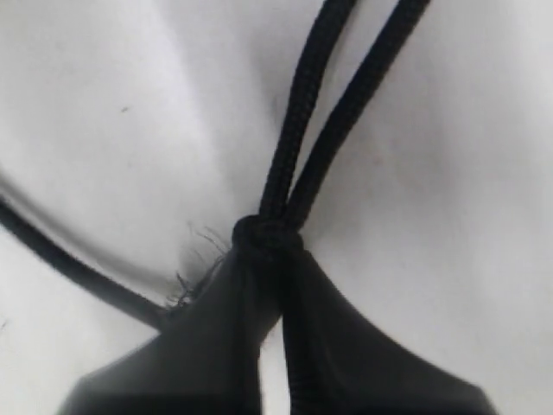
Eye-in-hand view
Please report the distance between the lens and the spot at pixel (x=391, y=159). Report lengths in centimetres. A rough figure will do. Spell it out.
thirteen centimetres
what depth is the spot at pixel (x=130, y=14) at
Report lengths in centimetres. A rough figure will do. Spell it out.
twelve centimetres
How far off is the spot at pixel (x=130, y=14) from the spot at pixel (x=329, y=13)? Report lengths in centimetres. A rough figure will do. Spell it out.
six centimetres
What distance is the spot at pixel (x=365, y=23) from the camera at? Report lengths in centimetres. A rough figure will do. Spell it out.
twelve centimetres
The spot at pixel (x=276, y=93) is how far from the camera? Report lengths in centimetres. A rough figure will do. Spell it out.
twelve centimetres
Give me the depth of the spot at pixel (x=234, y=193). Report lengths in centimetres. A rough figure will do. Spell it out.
thirteen centimetres
